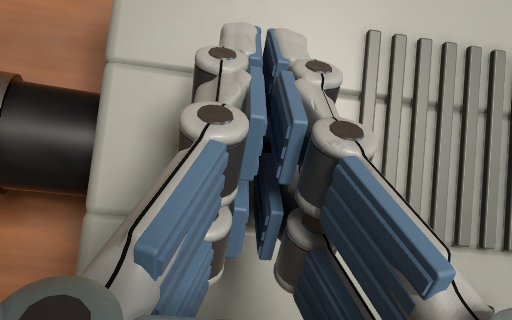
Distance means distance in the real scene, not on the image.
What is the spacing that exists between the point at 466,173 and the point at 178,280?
158 mm

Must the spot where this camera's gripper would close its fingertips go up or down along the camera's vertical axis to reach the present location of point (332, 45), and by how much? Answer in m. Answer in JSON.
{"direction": "up", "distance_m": 0.034}

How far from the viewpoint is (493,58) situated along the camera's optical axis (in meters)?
0.20

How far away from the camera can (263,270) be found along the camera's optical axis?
0.18 meters

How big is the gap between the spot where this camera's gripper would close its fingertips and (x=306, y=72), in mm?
32

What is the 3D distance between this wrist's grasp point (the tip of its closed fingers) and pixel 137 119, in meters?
0.06

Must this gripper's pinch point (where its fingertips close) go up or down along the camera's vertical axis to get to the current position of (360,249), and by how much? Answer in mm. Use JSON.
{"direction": "down", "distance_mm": 33}

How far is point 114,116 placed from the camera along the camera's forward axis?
178 millimetres

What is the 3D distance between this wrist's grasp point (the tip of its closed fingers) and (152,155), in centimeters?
5.4

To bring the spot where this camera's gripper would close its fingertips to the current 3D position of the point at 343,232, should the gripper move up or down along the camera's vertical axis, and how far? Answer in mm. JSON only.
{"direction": "down", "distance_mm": 31}

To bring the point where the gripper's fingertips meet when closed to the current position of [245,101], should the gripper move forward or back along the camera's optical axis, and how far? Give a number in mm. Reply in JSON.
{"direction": "back", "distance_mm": 34}

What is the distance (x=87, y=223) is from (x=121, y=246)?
0.12m

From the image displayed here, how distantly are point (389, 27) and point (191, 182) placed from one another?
154 millimetres

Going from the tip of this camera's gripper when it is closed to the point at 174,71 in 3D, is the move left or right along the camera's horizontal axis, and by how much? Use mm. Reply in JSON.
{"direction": "left", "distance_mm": 34}

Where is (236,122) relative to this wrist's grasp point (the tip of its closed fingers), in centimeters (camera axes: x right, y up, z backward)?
(-0.4, -0.8, 5.5)

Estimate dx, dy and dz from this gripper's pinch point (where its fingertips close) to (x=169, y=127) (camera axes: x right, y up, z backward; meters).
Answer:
(-0.035, -0.002, -0.033)

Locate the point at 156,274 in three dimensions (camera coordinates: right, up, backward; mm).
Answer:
(-15, -17, -65)

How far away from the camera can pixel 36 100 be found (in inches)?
7.71

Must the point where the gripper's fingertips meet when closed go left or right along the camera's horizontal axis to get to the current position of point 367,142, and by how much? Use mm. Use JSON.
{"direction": "right", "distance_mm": 24}

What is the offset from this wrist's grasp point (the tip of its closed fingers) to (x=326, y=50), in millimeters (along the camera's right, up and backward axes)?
(31, 32, -45)
